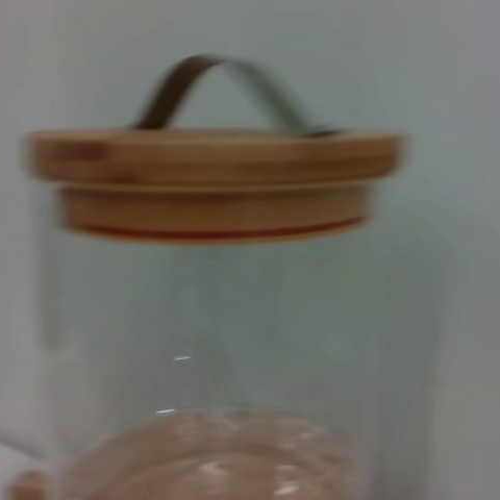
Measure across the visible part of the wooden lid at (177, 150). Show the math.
True size: about 15.0 cm
Opposite edges: (31, 150), (400, 150)
Size in the image = 400 - 31 = 369 px
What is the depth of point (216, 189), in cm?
21.9
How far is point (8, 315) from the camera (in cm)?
58.5
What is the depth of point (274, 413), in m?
0.346
